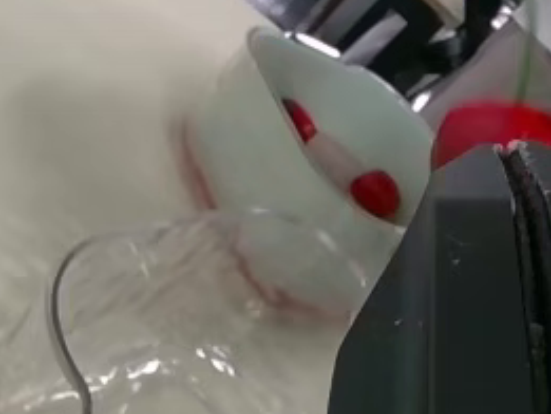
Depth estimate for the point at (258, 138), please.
0.403 m.
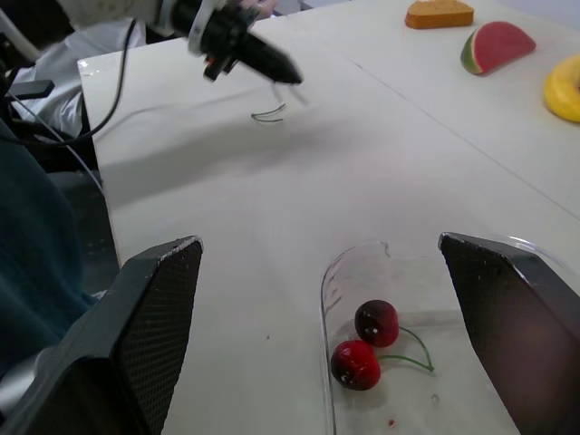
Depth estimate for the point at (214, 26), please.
0.325 m.
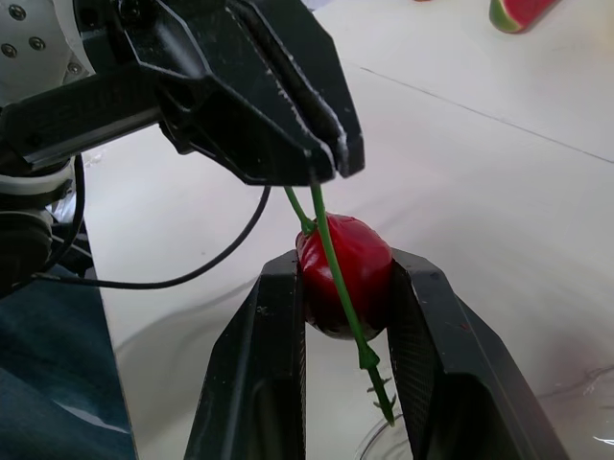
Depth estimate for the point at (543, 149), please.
0.295 m.
